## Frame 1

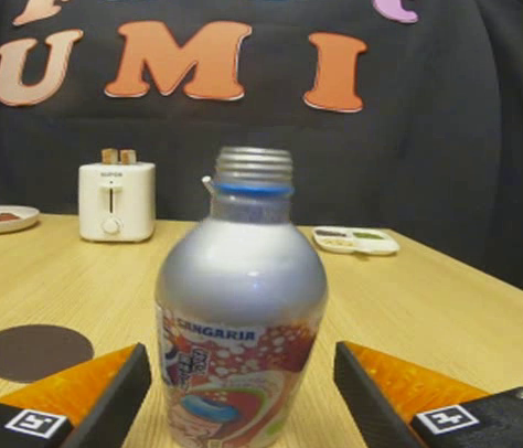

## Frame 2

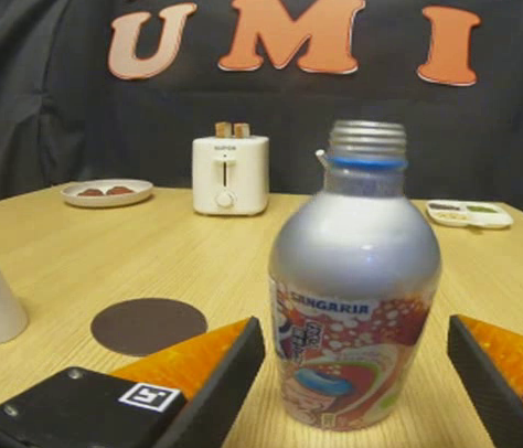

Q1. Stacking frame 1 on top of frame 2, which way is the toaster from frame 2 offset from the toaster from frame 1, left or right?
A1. Right

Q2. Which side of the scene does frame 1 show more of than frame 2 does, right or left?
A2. Right

